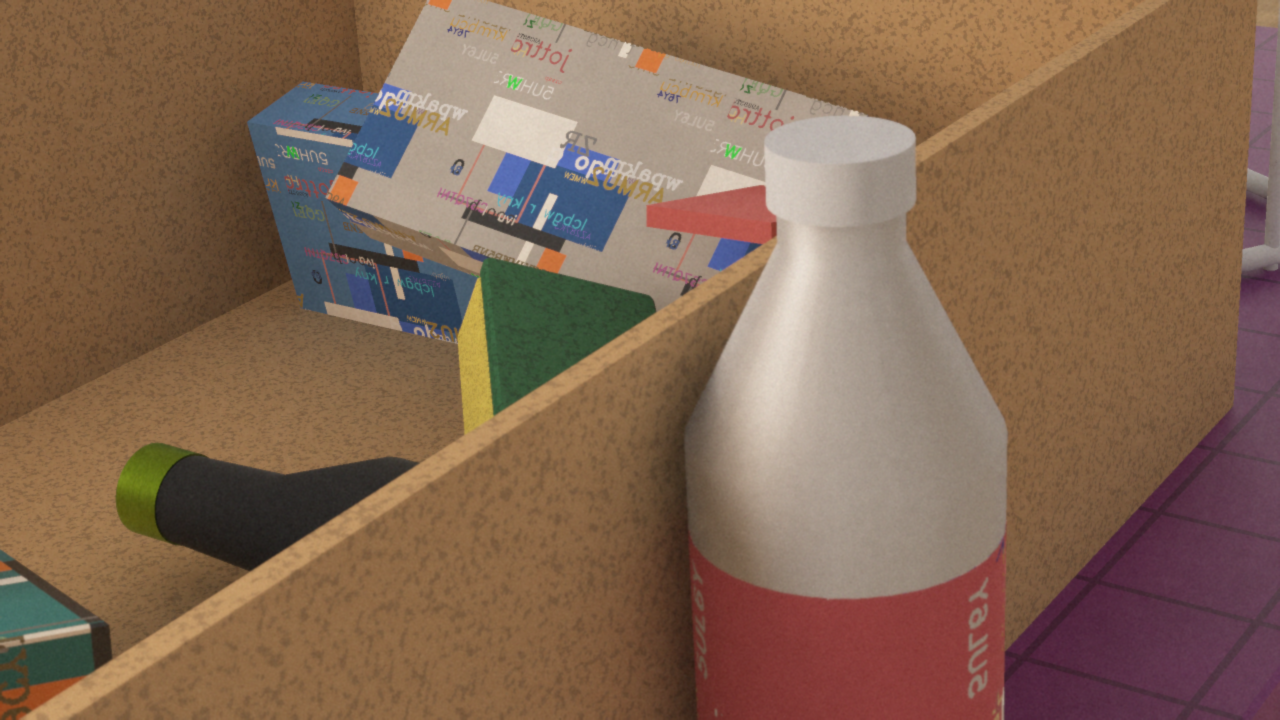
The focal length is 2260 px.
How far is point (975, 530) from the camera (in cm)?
45.8
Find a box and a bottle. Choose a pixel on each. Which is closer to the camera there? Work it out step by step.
Box: pixel (555, 150), depth ≈ 76.9 cm
Bottle: pixel (846, 464), depth ≈ 44.4 cm
Depths: 44.4 < 76.9
Answer: bottle
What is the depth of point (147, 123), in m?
0.881
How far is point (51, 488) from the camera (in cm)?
79.6
